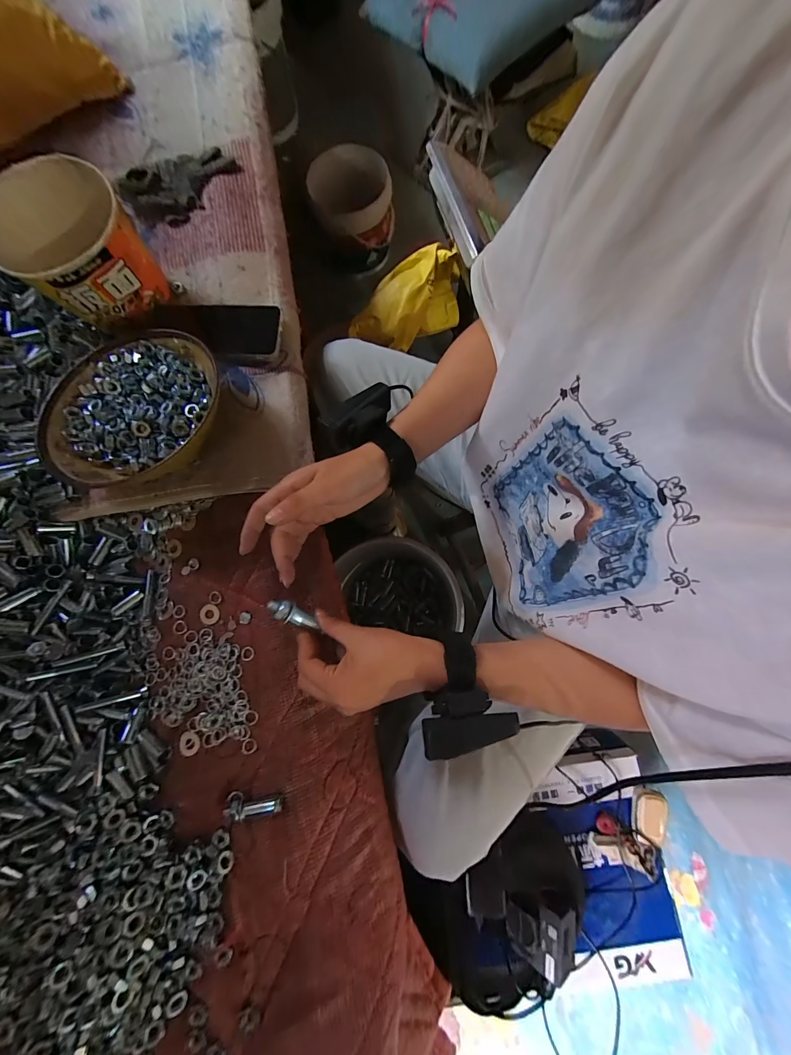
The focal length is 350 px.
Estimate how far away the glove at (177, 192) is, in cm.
50.6
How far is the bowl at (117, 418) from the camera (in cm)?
39.6
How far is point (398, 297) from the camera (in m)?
0.649
